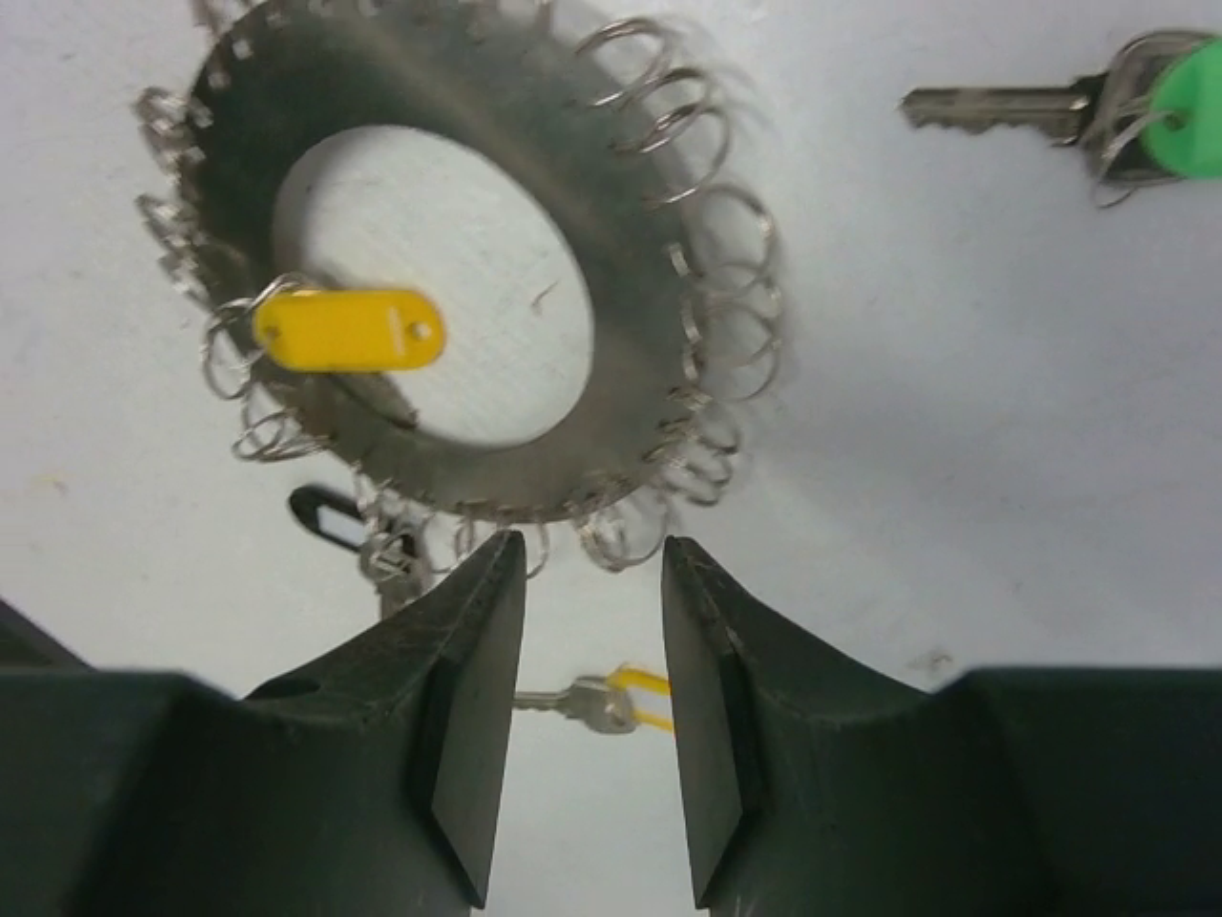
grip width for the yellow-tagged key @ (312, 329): 0.9 in
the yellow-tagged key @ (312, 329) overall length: 2.0 in
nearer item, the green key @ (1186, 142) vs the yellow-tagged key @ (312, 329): the green key
